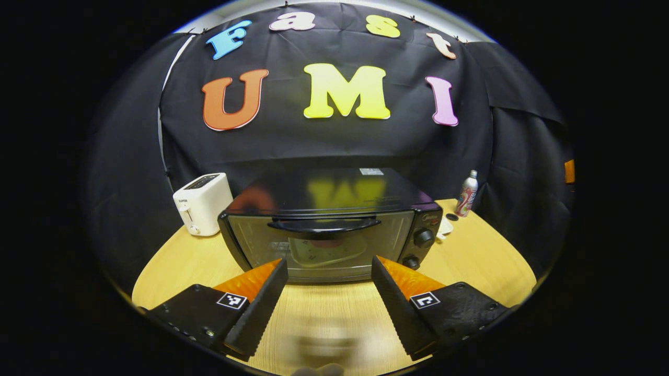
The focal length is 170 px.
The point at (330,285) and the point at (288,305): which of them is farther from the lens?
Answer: The point at (330,285)
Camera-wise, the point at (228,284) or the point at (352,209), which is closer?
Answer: The point at (228,284)
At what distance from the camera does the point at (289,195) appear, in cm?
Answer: 24.9 centimetres
